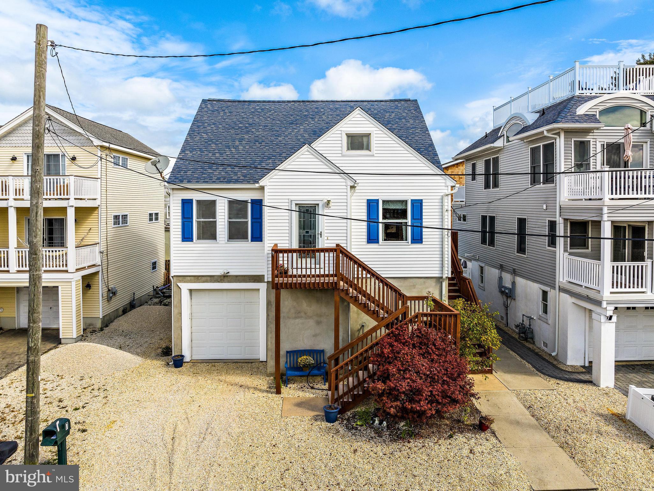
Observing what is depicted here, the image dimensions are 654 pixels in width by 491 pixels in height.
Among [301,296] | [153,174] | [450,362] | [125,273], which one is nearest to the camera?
[450,362]

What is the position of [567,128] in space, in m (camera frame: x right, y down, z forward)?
(8.12, -3.96, 14.01)

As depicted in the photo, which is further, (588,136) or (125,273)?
(125,273)

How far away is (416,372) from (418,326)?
57.0 inches

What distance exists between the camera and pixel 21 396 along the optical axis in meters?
11.5

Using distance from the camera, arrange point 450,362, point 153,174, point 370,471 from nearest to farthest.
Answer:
1. point 370,471
2. point 450,362
3. point 153,174

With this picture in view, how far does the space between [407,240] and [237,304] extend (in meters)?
6.21

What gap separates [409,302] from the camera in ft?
43.4

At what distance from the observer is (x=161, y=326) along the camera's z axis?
1847 centimetres

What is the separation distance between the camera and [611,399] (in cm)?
1117

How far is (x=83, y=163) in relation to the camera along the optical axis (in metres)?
18.1

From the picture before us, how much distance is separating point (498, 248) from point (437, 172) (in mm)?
7748

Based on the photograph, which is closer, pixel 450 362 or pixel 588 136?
pixel 450 362

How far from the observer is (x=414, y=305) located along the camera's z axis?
42.1 ft

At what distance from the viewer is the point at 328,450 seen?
8828 millimetres

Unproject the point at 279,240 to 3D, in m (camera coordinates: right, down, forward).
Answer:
(-1.49, -0.17, 13.12)

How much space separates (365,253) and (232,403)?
615 centimetres

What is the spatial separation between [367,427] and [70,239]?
13666mm

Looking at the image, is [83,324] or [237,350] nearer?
[237,350]

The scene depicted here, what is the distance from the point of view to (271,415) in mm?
10421

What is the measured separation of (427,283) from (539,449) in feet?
19.7

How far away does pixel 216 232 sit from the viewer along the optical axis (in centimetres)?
1398

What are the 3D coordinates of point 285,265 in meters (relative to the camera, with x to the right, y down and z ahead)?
(-1.24, 0.60, 12.37)
